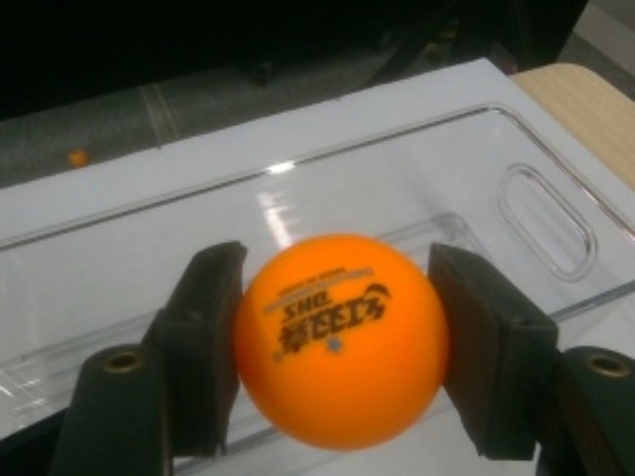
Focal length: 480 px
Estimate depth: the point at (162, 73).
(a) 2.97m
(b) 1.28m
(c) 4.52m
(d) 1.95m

(b) 1.28m

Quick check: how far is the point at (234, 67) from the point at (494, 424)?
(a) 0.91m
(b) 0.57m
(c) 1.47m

(c) 1.47m

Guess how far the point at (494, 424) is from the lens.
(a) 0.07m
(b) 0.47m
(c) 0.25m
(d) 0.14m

(a) 0.07m

